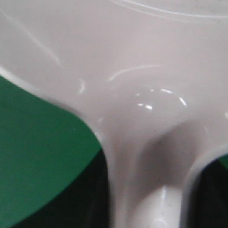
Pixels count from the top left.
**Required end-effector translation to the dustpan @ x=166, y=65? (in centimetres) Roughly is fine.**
The fingertips need to go 1 centimeter right, 4 centimeters up and 1 centimeter forward.

